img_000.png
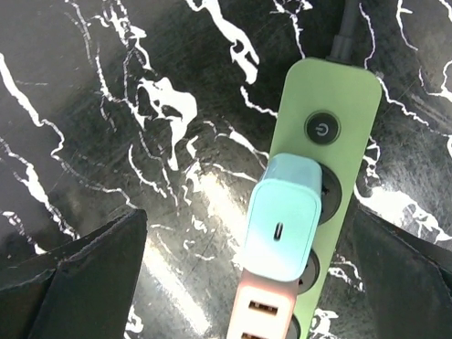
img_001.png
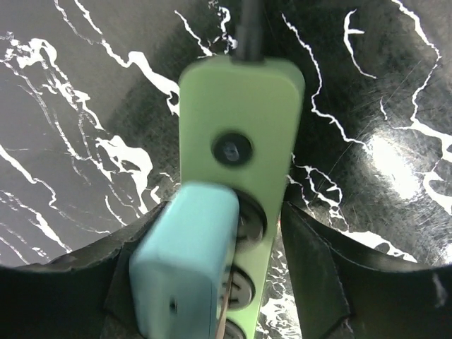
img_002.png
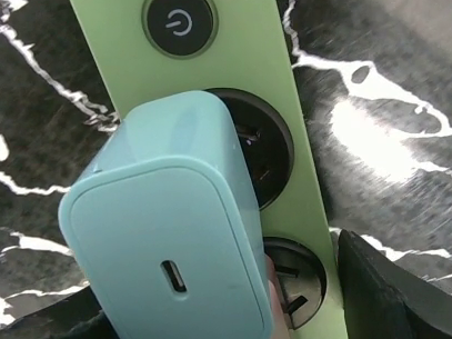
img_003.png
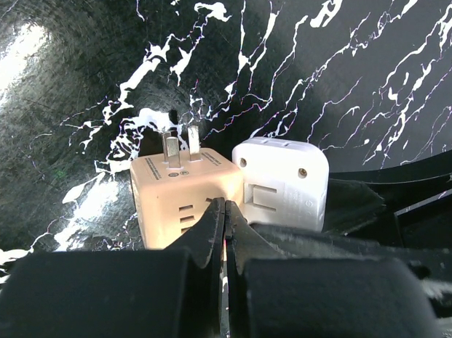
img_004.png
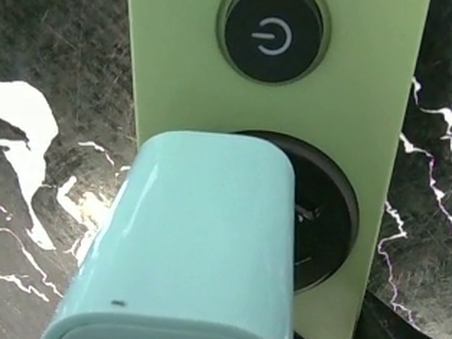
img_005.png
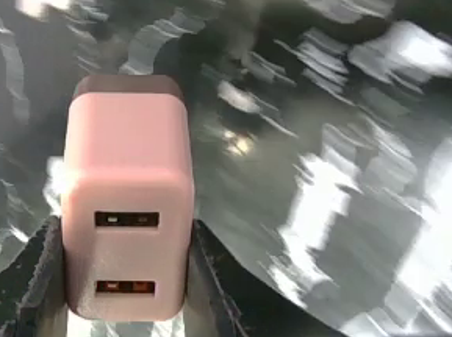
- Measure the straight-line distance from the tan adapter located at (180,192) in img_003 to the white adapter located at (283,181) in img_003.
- 5.8 cm
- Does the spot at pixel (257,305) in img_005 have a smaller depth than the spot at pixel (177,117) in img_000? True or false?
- True
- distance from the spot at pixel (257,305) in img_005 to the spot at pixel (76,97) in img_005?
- 6.8 cm
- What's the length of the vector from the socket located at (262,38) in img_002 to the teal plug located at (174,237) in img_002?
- 5.2 cm
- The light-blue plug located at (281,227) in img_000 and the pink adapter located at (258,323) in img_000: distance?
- 4.7 cm
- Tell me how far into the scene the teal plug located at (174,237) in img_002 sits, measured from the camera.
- 7.1 cm
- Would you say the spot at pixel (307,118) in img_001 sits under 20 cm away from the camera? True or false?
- True
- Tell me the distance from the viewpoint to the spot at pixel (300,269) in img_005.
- 21.2 cm
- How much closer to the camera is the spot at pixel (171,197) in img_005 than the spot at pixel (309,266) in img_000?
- 7.1 cm
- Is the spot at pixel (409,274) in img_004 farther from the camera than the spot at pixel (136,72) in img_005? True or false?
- False
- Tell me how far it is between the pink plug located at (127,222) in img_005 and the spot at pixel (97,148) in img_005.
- 1.6 cm
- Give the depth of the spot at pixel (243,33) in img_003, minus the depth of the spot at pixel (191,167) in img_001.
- 6.8 cm
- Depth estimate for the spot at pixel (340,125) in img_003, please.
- 24.7 cm
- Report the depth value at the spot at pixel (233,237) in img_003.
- 9.3 cm
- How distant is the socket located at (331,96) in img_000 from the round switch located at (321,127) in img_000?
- 1.5 cm
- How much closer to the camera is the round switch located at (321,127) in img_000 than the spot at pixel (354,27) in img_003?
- 5.1 cm
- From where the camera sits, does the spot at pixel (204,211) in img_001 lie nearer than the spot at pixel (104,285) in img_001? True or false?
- False
